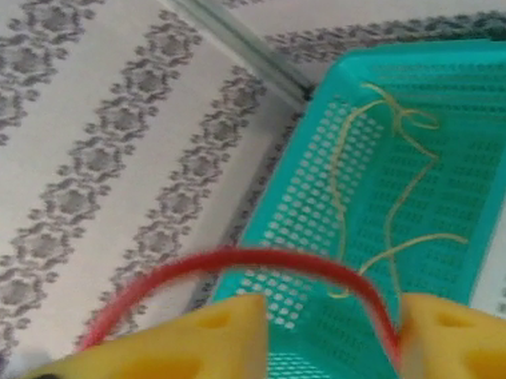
Operator: Q: how far are the fingertips from the teal basket at x=331, y=376?
Options: 77 cm | 45 cm
Robot: 45 cm
